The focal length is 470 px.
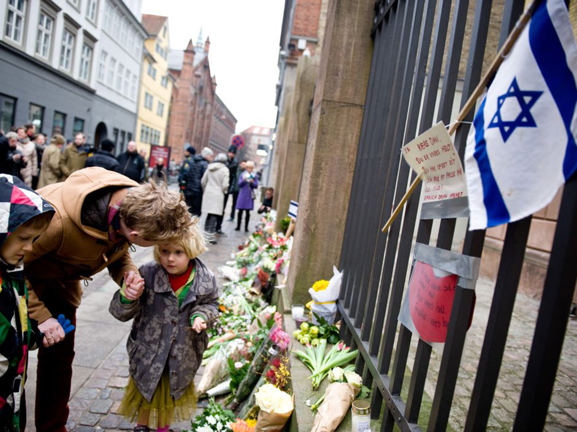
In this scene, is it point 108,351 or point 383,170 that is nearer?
point 383,170

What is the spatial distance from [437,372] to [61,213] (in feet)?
10.7

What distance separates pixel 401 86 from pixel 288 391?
1.98 metres

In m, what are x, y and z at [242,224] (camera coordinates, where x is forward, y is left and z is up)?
(15.18, 1.48, -0.27)

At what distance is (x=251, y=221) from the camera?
1662 centimetres

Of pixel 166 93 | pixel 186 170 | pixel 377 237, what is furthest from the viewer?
pixel 166 93

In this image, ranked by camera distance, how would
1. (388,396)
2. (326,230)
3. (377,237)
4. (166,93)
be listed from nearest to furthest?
(388,396) → (377,237) → (326,230) → (166,93)

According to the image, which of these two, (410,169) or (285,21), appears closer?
(410,169)

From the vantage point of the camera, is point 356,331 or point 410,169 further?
point 356,331

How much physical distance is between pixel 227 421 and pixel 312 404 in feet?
2.35

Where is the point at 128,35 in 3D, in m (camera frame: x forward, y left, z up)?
(33.16, 11.26, 12.77)

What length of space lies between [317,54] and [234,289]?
15746 millimetres

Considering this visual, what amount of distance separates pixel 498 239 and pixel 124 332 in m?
6.87

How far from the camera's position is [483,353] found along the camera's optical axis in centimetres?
142

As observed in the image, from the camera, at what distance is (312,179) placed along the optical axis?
3.83m

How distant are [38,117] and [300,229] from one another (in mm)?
20515

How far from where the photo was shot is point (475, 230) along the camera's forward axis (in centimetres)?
145

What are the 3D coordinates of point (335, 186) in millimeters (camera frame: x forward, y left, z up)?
(3852, -387, 239)

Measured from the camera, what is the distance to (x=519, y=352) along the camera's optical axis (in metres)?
4.79

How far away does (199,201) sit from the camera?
10.8 m

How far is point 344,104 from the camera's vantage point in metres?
3.77

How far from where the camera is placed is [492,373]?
1.39m

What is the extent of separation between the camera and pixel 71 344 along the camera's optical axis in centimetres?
283
